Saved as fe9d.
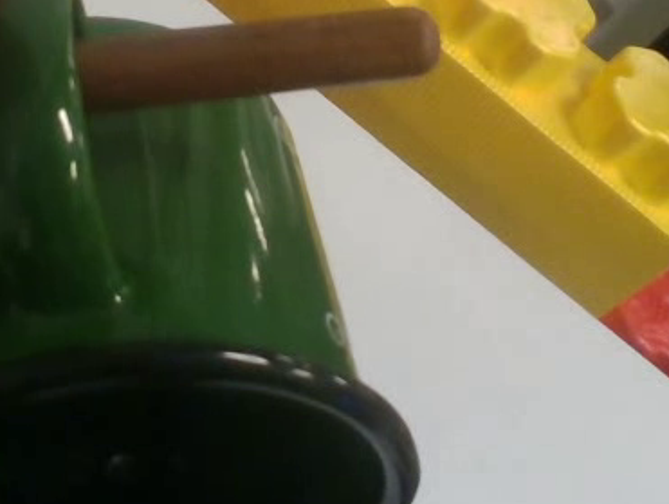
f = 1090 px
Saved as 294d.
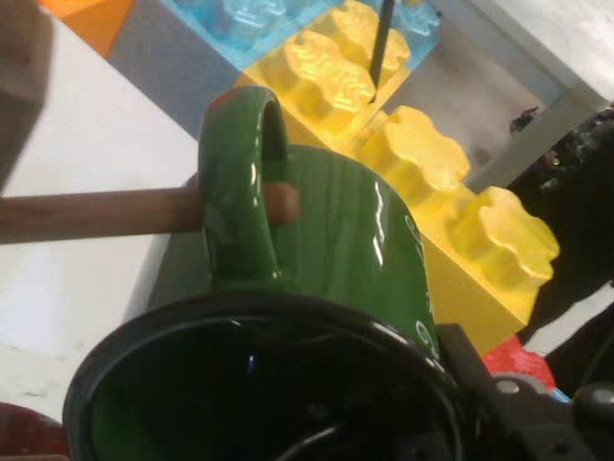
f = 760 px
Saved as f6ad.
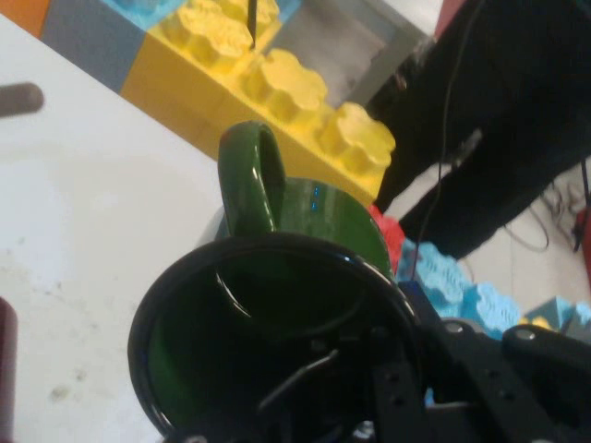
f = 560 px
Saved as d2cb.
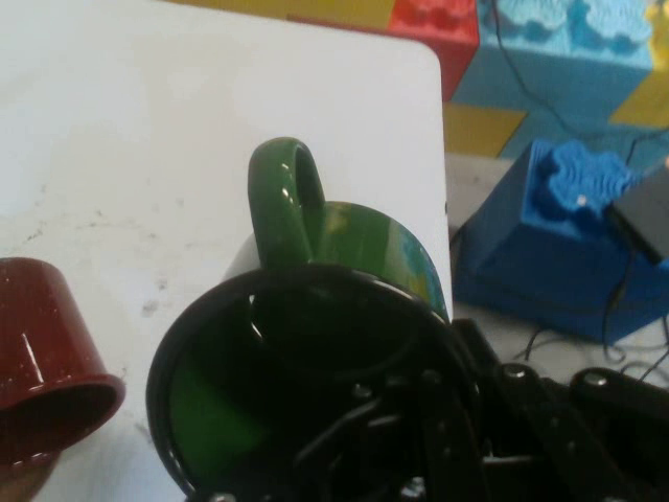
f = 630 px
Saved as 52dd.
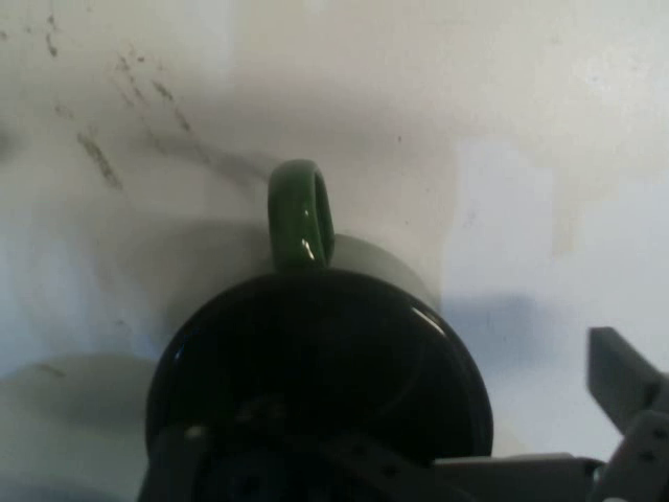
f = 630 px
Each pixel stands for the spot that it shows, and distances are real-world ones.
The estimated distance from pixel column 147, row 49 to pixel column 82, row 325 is 107 mm.
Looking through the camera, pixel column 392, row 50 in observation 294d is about 1055 mm away.
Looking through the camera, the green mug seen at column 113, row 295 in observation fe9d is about 123 mm away.
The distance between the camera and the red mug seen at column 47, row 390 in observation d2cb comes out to 314 mm.
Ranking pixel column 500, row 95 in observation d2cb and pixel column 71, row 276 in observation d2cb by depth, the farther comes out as pixel column 500, row 95 in observation d2cb.
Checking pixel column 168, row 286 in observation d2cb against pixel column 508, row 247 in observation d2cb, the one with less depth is pixel column 168, row 286 in observation d2cb.
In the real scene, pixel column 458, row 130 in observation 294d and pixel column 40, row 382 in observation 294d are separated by 1852 mm, point to point.
